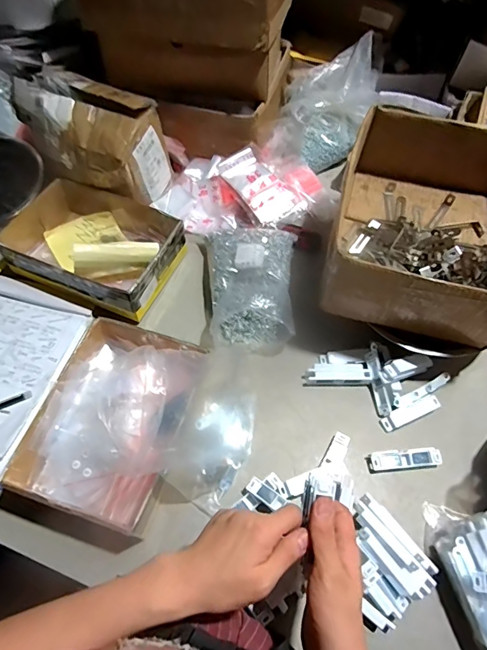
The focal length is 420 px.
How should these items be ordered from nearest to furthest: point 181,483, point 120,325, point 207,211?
1. point 181,483
2. point 120,325
3. point 207,211

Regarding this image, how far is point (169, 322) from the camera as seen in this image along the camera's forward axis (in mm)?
678

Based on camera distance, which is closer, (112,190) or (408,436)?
(408,436)

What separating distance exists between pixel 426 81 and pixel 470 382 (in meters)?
0.637

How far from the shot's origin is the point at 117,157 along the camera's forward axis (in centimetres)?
66.1

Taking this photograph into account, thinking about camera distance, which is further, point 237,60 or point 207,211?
point 207,211

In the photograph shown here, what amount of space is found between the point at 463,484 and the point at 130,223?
0.668 m

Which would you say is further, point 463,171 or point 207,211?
point 207,211

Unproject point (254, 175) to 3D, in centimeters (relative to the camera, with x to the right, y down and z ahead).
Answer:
(1.9, -26.6, 76.5)

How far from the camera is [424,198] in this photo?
0.703 meters

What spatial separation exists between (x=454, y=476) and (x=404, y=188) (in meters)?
0.458

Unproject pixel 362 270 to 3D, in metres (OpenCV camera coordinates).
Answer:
(0.143, -0.064, 0.508)

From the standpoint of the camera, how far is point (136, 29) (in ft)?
2.214

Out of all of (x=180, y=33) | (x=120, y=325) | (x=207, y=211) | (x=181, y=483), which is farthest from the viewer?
(x=207, y=211)

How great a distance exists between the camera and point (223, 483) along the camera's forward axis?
535mm

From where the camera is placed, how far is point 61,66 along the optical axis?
2.519 feet

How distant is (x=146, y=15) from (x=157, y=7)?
0.026 m

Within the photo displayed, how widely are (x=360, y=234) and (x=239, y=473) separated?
402 millimetres

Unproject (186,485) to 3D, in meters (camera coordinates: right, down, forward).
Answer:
(-0.073, 0.207, 0.527)

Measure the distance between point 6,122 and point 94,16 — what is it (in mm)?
248

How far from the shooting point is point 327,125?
0.798 m

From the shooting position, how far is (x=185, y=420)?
52.4 centimetres

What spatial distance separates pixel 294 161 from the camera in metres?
0.822
